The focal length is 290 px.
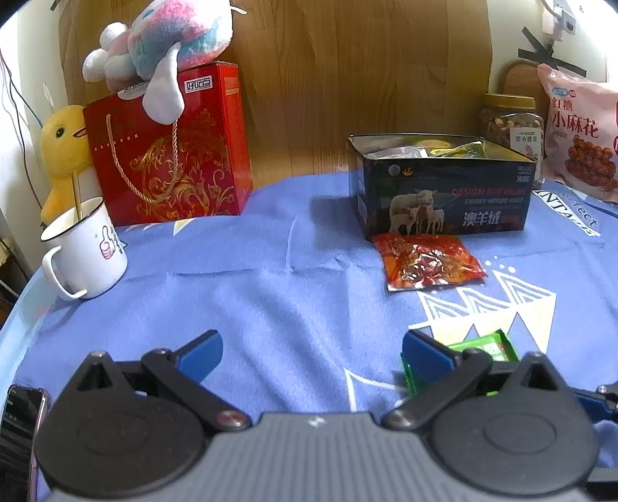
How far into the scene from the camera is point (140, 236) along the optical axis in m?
0.312

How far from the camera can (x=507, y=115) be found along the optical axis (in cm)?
31.3

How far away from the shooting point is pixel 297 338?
189 millimetres

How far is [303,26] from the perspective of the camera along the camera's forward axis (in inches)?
12.01

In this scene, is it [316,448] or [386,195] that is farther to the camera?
[386,195]

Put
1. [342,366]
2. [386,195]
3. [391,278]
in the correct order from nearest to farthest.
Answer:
[342,366]
[391,278]
[386,195]

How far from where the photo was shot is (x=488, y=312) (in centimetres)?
19.1

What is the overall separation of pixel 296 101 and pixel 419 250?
0.299 meters

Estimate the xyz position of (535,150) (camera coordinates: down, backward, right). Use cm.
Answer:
(-17.8, -32.2, 33.7)

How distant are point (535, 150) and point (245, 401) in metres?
0.491

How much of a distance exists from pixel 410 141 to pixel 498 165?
136mm

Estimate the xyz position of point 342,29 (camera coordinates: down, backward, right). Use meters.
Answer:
(-0.339, -0.308, 0.036)

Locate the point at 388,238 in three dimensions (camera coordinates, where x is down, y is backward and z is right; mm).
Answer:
(-26, -263, 67)

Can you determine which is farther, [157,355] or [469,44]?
[469,44]

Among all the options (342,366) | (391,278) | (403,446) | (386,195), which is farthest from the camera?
(386,195)

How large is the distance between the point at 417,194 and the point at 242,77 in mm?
313

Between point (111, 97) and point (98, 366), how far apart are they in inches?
13.60

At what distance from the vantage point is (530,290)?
0.199 m

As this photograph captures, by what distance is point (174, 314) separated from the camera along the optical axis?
216 mm

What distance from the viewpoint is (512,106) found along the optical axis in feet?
0.993

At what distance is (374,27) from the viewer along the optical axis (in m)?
0.305

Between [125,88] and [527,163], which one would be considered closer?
[527,163]

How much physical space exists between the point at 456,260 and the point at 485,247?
0.050 meters
